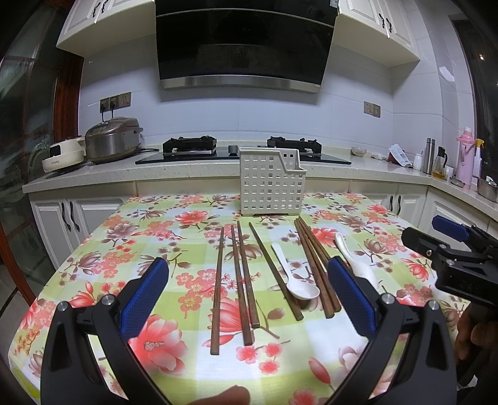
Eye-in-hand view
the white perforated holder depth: 40 cm
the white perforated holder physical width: 14 cm
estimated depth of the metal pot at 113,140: 68 cm
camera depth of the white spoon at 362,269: 23 cm
